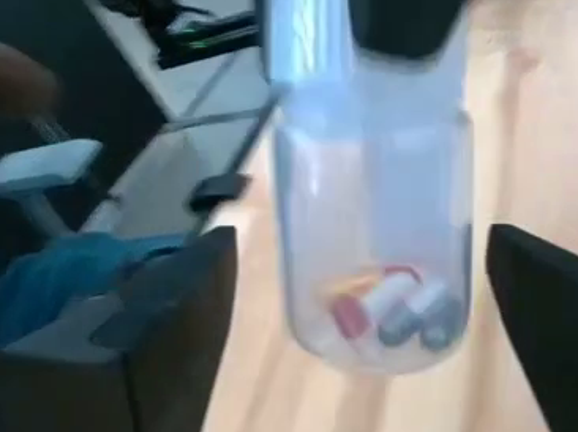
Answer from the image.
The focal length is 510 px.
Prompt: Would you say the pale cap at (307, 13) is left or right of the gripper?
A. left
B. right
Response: A

